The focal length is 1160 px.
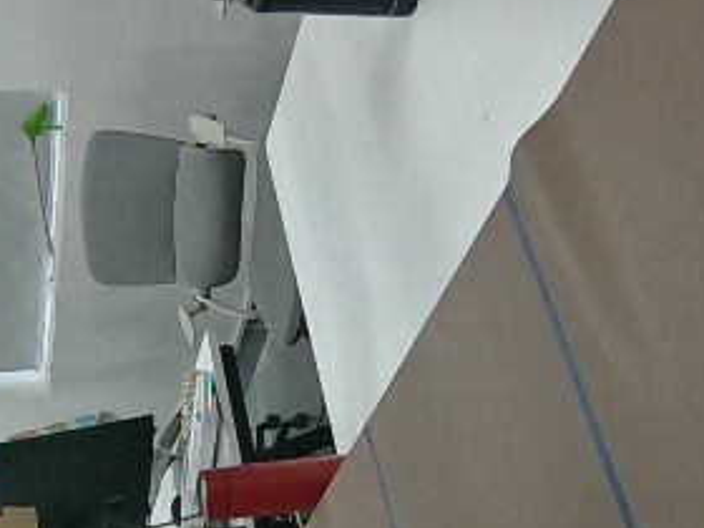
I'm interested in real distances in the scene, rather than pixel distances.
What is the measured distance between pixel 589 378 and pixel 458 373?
208 mm

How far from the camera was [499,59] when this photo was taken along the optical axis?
3.636ft

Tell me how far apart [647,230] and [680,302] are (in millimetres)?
53

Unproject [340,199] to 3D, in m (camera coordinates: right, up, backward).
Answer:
(-0.015, 0.085, -1.545)

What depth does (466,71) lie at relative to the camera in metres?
1.179

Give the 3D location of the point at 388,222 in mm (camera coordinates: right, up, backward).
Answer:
(44, 49, -1393)

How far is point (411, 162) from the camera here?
1.320 m

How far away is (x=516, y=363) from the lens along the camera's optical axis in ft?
2.883

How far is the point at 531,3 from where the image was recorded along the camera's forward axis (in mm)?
1047

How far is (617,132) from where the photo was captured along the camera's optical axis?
2.420 ft

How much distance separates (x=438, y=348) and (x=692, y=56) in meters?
0.418

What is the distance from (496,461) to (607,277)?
22.6 centimetres

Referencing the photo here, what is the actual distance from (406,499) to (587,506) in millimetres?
339

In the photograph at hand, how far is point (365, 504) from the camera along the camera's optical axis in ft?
3.984

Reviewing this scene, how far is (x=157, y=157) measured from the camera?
3.108 meters

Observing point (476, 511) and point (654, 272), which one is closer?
point (654, 272)

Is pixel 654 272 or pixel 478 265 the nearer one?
pixel 654 272

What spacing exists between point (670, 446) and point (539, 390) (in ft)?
0.535

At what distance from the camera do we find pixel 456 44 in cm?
119.5

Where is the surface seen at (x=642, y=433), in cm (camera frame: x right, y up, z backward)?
(18.2, -10.6, -72.7)
